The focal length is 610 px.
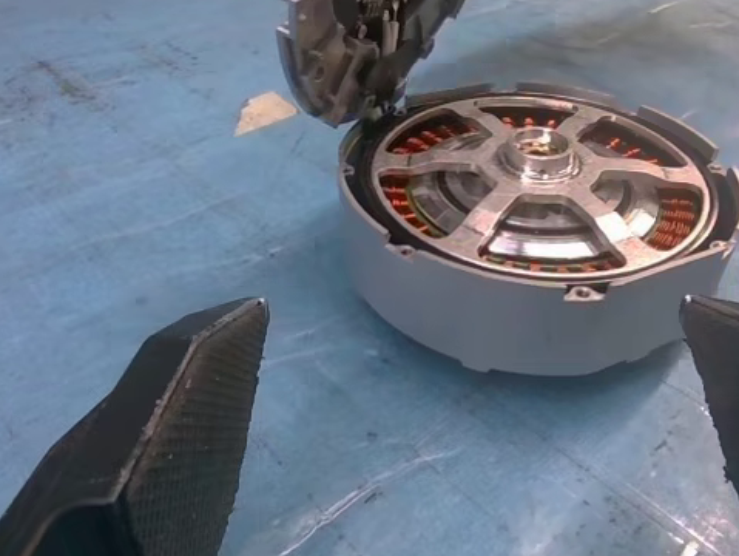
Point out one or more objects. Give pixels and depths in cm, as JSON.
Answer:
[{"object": "spoked rotor", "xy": [543, 183], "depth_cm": 13.3}]

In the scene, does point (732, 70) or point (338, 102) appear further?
point (732, 70)

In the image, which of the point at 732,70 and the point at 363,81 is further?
the point at 732,70

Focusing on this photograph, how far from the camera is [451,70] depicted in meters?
0.269

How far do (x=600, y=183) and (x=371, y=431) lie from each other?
77mm

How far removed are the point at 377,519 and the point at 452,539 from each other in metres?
0.014

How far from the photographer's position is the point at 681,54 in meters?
0.279

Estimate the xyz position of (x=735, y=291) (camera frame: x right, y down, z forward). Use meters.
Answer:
(0.097, 0.004, 0.154)

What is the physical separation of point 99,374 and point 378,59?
0.325 ft

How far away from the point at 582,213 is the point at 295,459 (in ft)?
0.254

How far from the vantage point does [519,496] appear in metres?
0.112

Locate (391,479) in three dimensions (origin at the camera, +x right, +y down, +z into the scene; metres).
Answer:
(0.004, 0.038, 0.117)

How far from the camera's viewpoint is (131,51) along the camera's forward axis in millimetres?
295

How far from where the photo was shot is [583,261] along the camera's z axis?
120 mm

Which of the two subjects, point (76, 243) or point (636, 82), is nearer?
point (76, 243)

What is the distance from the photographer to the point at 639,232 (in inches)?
4.98

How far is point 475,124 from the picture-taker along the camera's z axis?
156mm

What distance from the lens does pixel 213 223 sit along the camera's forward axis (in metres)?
0.184
